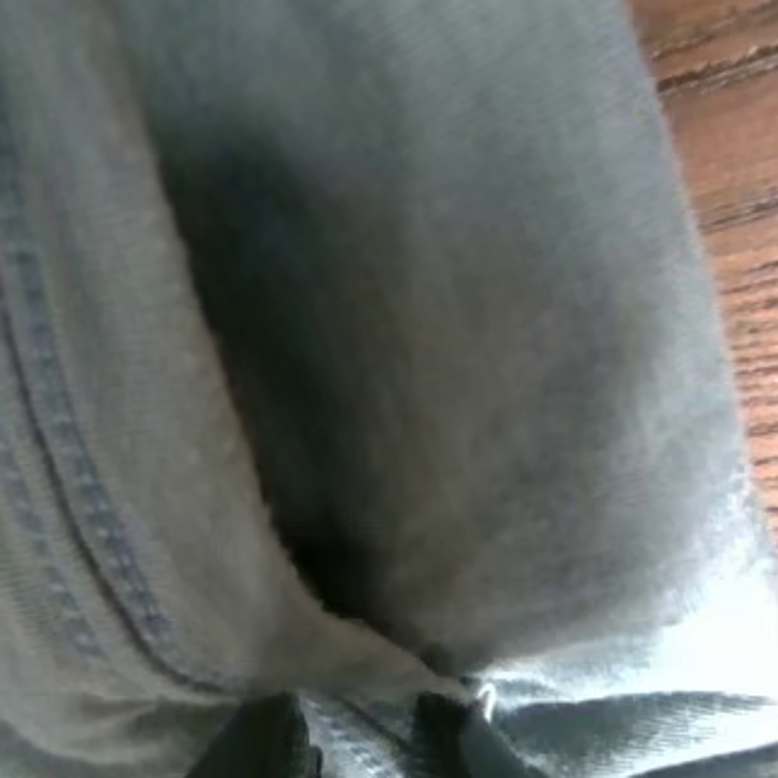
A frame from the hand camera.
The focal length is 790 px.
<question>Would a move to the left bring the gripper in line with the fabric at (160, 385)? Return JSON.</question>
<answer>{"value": true}</answer>
